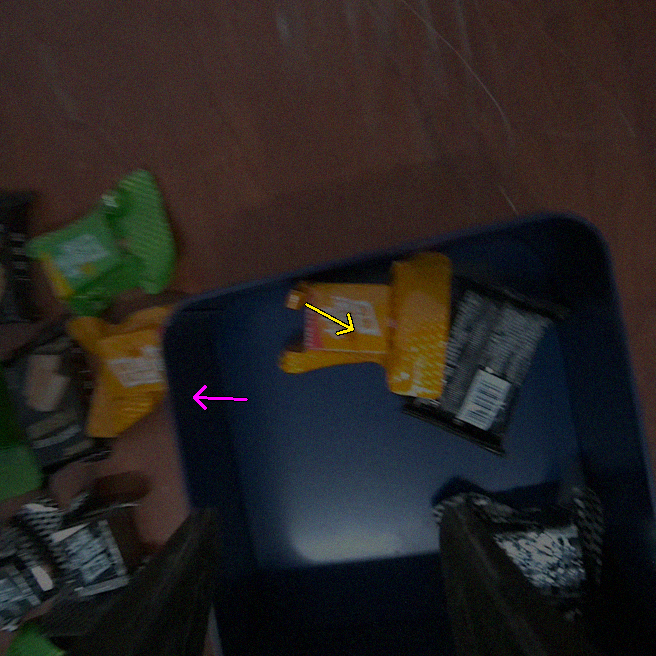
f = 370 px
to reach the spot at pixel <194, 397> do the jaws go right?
nope
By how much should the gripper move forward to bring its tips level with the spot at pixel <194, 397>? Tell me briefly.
Approx. 9.0 cm.
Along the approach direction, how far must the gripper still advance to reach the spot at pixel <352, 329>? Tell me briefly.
Something like 9.9 cm.
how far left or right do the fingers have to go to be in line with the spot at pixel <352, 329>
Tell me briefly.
Close to 0.7 cm to the right.
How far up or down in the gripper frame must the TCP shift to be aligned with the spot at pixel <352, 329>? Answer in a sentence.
Offset is 0.5 cm up.
